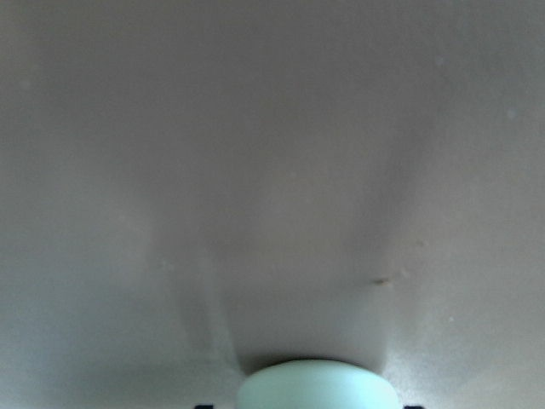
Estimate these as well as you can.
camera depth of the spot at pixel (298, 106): 66 mm
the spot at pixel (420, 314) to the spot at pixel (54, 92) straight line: 105 mm
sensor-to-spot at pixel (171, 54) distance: 60 mm
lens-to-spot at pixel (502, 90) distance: 62 mm
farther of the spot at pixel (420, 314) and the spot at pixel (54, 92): The spot at pixel (420, 314)
